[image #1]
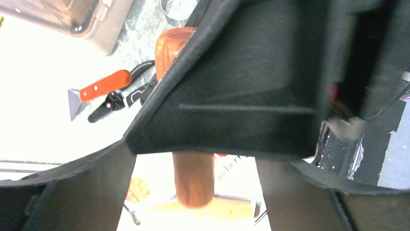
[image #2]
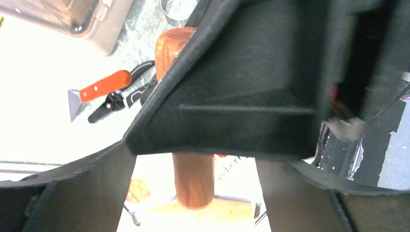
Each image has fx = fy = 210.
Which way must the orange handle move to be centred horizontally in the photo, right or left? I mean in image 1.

Right.

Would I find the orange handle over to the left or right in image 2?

Left.

